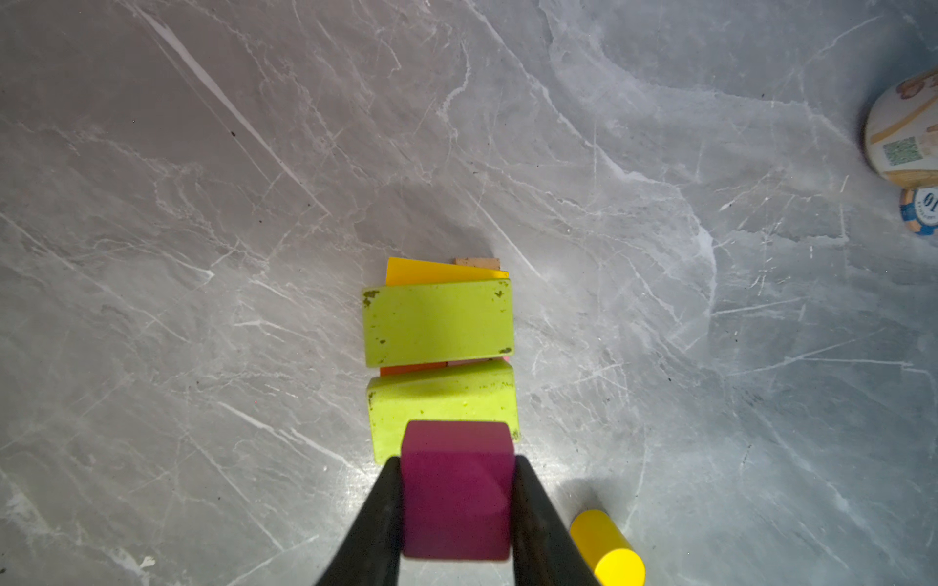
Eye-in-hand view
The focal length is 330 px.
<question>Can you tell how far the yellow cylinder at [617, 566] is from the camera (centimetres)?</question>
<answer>17.7 cm, roughly.</answer>
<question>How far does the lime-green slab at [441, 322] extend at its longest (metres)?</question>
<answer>Best guess, 0.059 m.</answer>
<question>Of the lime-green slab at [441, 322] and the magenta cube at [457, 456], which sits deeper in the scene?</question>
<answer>I'd go with the lime-green slab.</answer>
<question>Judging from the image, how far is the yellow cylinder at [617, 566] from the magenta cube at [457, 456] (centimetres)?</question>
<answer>Estimated: 16.0 cm.</answer>
